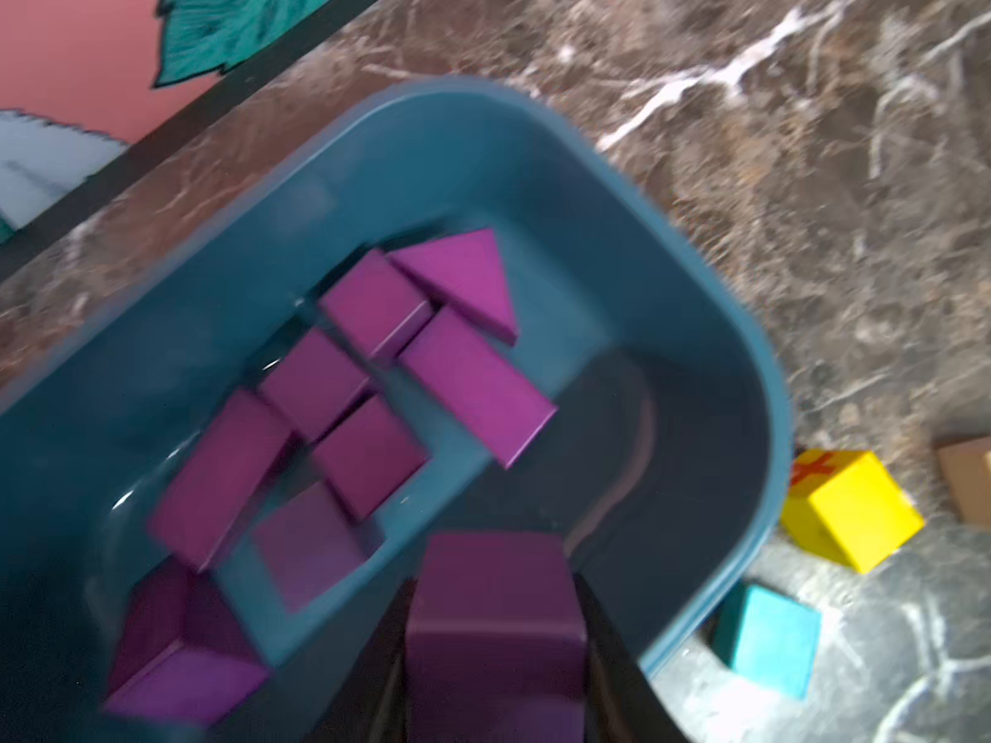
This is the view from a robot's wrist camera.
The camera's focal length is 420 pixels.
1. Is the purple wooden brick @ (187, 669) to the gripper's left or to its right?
Going by the photo, left.
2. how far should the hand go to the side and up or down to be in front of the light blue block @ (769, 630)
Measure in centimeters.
Shift 10.1 cm to the right and 6.3 cm down.
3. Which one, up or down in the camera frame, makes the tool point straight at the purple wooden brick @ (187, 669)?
Down, in the camera frame.
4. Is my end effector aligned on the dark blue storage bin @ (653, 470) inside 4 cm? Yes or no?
No
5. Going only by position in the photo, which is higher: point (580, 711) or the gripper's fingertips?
The gripper's fingertips are higher in the photo.
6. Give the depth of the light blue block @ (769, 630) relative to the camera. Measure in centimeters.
15.2 cm or so.
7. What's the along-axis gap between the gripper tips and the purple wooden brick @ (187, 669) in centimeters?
Something like 1.8 cm.
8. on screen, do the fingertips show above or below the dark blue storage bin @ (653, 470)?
The fingertips appear below the dark blue storage bin @ (653, 470) in the image.
